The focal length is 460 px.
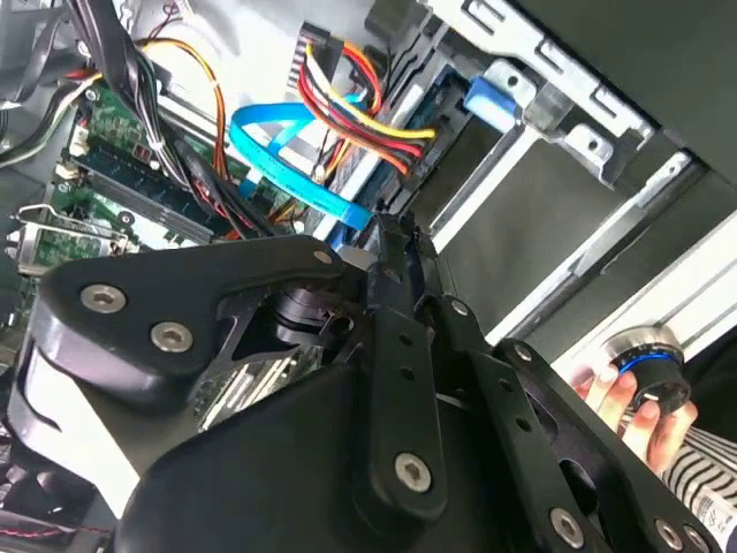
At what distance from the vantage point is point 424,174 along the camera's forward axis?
16.1 cm

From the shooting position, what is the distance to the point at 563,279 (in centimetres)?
16.8

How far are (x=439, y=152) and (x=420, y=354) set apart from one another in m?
0.089

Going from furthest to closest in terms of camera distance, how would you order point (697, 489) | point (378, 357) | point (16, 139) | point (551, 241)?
point (697, 489) → point (16, 139) → point (551, 241) → point (378, 357)

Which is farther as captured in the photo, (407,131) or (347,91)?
(347,91)

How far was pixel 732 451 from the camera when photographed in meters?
0.630

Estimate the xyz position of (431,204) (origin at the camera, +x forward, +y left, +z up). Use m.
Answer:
(0.169, -0.024, 0.026)

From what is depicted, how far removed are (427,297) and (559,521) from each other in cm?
7.0

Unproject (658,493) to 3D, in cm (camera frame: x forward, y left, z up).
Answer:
(8.6, -5.6, -4.2)

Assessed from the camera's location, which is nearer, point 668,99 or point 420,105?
point 668,99

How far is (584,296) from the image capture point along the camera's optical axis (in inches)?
6.49

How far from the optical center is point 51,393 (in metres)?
0.068

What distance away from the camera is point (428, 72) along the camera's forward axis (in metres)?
0.159

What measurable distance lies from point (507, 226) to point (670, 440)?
0.295m

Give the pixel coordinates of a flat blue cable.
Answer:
(283, 172)

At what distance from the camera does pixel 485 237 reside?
277 millimetres

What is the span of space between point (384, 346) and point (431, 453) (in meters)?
0.024

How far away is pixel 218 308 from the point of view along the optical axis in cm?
8.2
